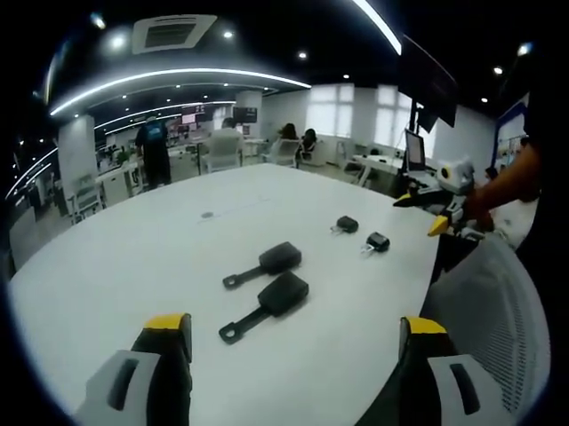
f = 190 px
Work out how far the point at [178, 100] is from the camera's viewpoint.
Roughly 4.09 m.
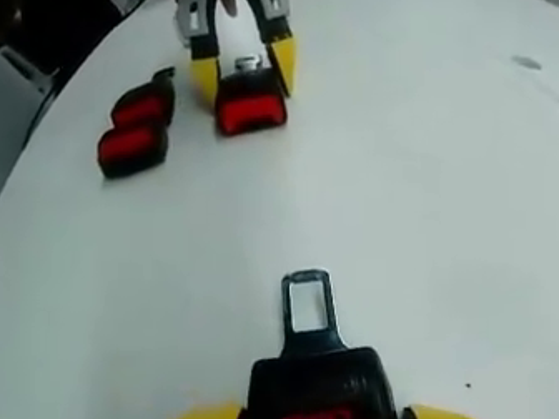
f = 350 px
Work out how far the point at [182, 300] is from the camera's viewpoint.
Roughly 0.16 m.
